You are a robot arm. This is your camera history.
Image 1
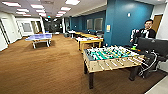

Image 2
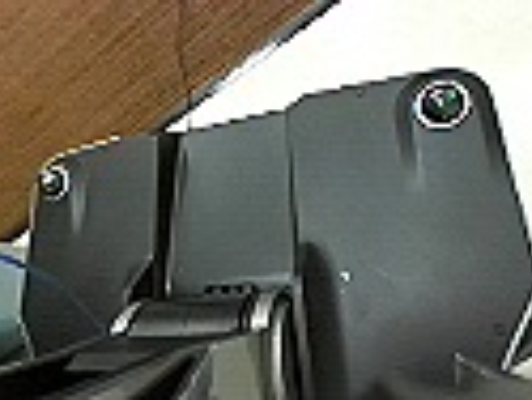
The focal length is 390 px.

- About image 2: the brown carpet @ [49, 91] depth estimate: 38.6 inches
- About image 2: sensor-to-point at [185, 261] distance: 19.7 inches
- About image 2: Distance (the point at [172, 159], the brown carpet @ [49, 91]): 24.9 inches
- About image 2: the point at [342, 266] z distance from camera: 15.6 inches
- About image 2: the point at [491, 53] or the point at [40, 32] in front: The point at [491, 53]
